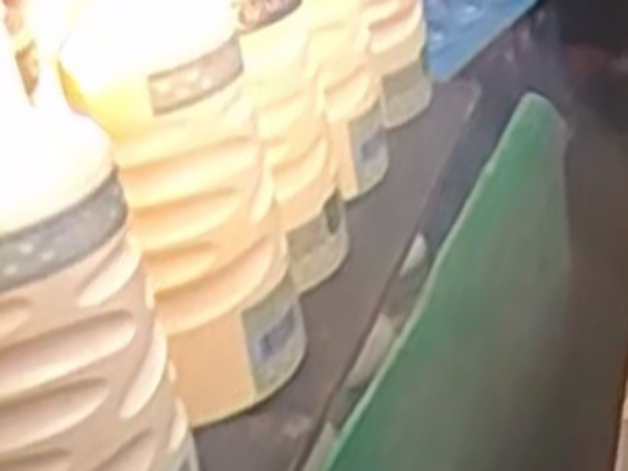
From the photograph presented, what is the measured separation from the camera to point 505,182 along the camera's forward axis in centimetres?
85.5

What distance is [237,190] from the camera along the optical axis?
0.637 meters

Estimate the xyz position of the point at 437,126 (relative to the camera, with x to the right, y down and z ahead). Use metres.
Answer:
(0.077, -0.068, 0.934)

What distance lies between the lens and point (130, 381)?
525mm

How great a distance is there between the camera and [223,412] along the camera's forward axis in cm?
67.4

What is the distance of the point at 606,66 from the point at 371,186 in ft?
2.950

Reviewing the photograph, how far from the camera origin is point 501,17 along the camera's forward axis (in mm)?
1337

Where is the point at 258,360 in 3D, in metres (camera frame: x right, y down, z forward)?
(-0.024, 0.055, 0.669)

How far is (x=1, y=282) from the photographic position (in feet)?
1.574

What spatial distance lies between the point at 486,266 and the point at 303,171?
0.478 feet

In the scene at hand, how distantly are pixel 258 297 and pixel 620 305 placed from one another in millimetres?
1172

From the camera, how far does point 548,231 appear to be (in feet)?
2.977

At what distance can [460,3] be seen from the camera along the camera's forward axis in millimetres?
1327

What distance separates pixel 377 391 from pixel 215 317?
8.8 cm

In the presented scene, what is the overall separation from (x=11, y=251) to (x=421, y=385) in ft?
0.945

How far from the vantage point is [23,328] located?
0.493 m

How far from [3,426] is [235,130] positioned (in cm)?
18.2

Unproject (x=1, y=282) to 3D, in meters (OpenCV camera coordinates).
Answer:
(-0.096, 0.014, 0.480)

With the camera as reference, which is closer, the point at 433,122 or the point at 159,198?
the point at 159,198
